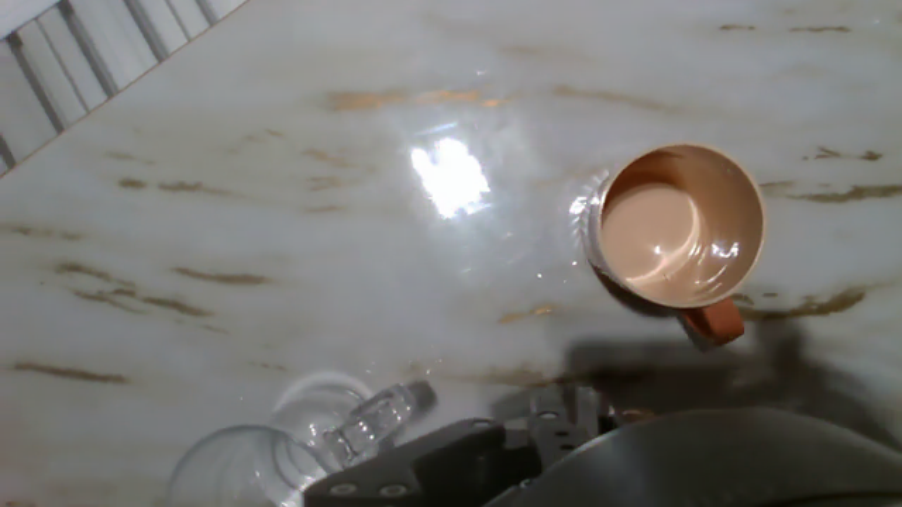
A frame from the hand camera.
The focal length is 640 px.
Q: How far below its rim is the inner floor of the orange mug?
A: About 0.09 metres.
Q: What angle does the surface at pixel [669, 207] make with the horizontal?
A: About 4°.
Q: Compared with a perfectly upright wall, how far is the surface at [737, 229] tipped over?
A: About 1°.
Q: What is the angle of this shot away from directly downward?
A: About 6°.
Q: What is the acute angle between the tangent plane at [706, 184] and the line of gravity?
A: About 1°.
